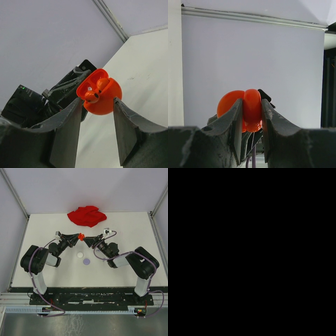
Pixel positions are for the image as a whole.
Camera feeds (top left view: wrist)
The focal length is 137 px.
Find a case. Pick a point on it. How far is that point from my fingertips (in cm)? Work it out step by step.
Where the fingertips would meet: at (97, 99), depth ≈ 14.9 cm
Case: at (104, 101), depth ≈ 15.3 cm
Forward = object depth - fingertip depth = 15.3 - 14.9 = 0.4 cm
Right of the fingertips ≈ 0.8 cm
Down from the fingertips ≈ 0.2 cm
Distance = √(forward² + right² + down²) = √(0.4² + 0.8² + 0.2²) = 0.9 cm
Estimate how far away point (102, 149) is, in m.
0.353
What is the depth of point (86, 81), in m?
0.168
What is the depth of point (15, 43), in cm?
58.1
